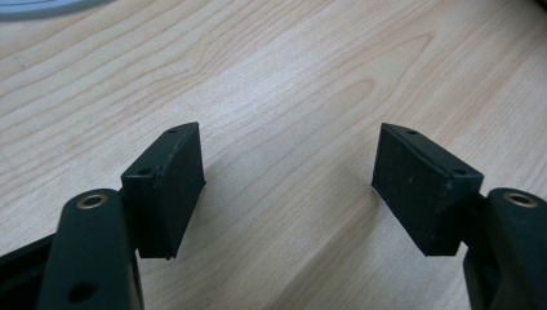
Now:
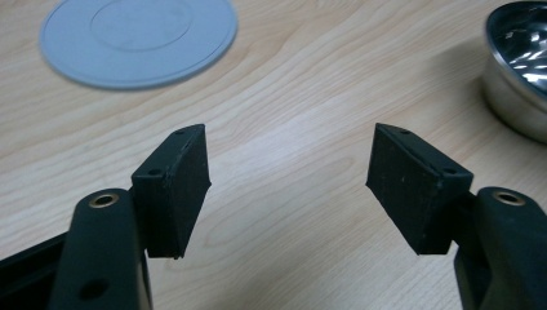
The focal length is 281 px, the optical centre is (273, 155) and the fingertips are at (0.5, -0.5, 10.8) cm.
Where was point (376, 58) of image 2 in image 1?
out of view
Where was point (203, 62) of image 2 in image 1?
out of view
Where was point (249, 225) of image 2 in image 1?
[240, 189]
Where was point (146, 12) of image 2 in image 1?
out of view
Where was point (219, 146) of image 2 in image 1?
[181, 83]
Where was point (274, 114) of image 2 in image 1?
[253, 32]
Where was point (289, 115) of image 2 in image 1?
[275, 32]
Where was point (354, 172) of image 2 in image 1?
[376, 98]
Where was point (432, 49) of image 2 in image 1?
out of view
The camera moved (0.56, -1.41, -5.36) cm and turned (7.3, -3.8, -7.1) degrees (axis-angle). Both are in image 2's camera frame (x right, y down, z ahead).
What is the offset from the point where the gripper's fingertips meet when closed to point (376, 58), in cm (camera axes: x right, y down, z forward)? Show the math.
In image 1: out of view, so can't triangulate
Estimated depth ≈ 24.0 cm
Right of the camera = (x - centre x) × depth / focal length = (376 - 273) × 24.0 / 281 = 8.8 cm
Down from the camera = (y - centre y) × depth / focal length = (58 - 155) × 24.0 / 281 = -8.3 cm
From the fingertips = (right, down, depth) - fingertips = (8.8, -8.3, 24.0) - (0.5, -0.5, 10.8) = (8.3, -7.8, 13.2) cm
Between the fingers? no
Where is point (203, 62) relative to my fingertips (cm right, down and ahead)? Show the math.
In image 1: out of view, so can't triangulate
Estimated depth ≈ 21.9 cm
Right of the camera = (x - centre x) × depth / focal length = (203 - 273) × 21.9 / 281 = -5.5 cm
Down from the camera = (y - centre y) × depth / focal length = (62 - 155) × 21.9 / 281 = -7.2 cm
From the fingertips = (right, down, depth) - fingertips = (-5.5, -7.2, 21.9) - (0.5, -0.5, 10.8) = (-6.0, -6.7, 11.1) cm
Between the fingers? no
